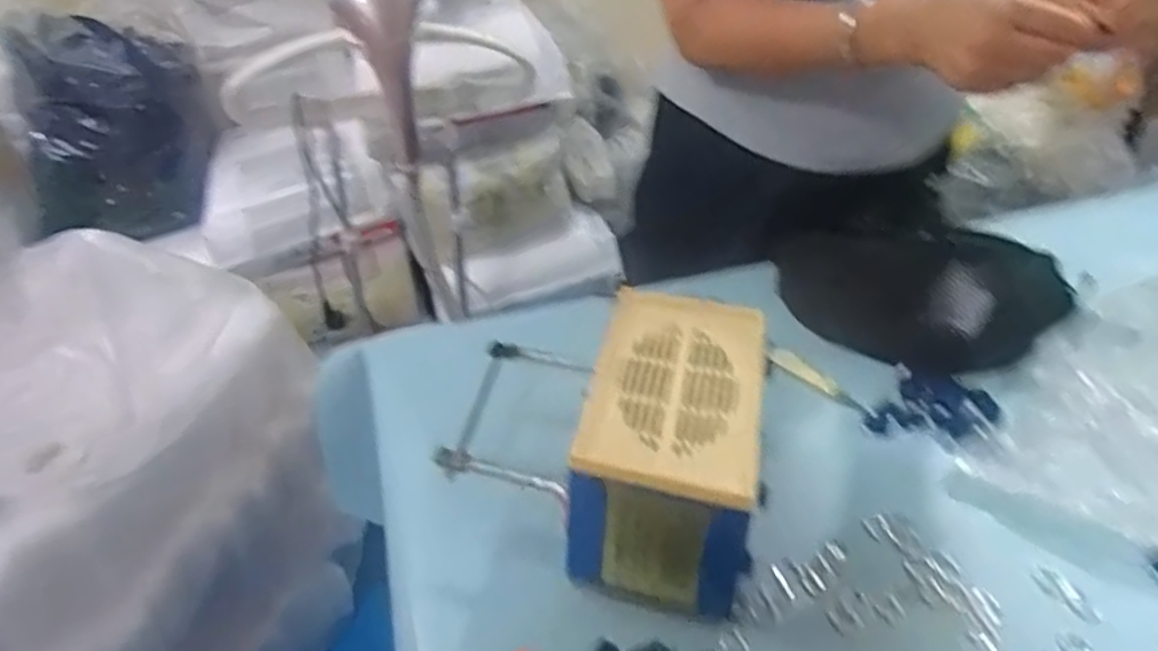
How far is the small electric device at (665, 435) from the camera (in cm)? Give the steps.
Endpoints: (695, 297), (644, 605)
Actual size ≈ 22.1 cm
Size in the image = √((695 − 644)² + (605 − 297)²) = 312 px
Focal length ≈ 770 px
Distance = focal length × actual size / size in the image = 770 × 22.1 / 312 = 54.5 cm
